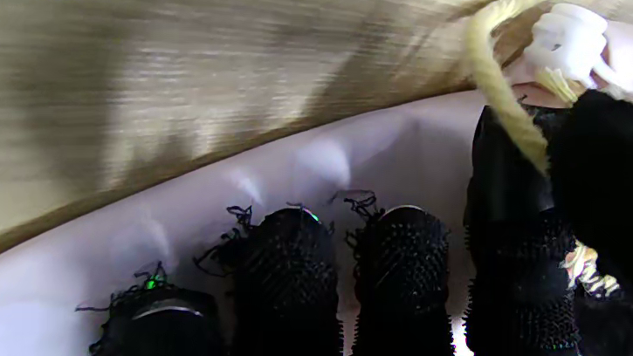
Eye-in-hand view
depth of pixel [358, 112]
approximately 12.0 centimetres
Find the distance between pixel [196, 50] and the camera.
approximately 7.7 centimetres
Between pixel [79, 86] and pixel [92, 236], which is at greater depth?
pixel [92, 236]
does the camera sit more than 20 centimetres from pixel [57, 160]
nope
